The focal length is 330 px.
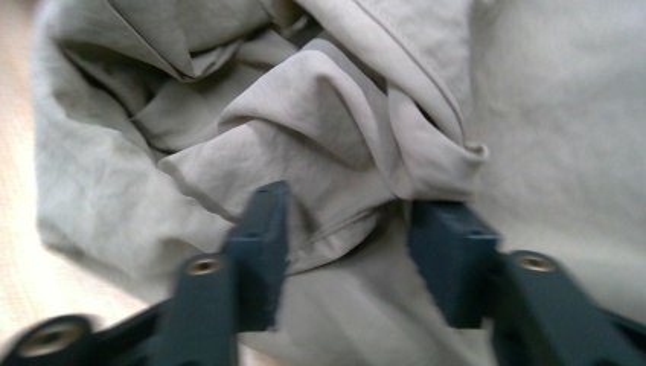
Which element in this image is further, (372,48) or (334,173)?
(334,173)

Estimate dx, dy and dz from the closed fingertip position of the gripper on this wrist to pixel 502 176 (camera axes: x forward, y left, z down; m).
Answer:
(0.001, -0.053, -0.011)

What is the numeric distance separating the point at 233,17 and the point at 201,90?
31mm

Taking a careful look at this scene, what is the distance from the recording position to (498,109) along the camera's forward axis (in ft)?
0.421

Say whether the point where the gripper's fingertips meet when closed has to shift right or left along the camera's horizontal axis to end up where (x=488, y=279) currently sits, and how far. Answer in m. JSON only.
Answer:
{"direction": "right", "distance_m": 0.027}

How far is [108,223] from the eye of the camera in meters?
0.092

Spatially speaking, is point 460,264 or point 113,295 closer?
point 460,264

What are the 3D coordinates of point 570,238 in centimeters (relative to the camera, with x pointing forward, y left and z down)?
(10.3, -7.8, 1.7)

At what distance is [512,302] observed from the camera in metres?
0.063

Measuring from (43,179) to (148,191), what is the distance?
0.033 meters

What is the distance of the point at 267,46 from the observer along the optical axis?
13.2 cm

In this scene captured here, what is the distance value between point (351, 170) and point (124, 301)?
0.250 feet

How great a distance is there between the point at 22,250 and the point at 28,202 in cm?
2.2

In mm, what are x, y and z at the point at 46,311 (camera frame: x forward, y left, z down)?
(110, 92, 43)

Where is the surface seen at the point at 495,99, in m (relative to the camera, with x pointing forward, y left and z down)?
(0.130, -0.069, -0.033)

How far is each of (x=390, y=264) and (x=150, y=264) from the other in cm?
6.9

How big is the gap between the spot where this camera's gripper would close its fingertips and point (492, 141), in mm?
60

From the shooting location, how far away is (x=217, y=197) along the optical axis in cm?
10.0

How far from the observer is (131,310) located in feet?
0.308

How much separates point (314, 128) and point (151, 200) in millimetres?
51

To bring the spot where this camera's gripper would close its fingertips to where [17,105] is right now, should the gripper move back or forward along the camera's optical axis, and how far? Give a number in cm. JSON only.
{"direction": "forward", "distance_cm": 4.2}

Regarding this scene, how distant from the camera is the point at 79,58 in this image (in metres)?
0.103

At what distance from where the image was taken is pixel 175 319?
0.053 meters

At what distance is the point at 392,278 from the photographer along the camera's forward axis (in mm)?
97
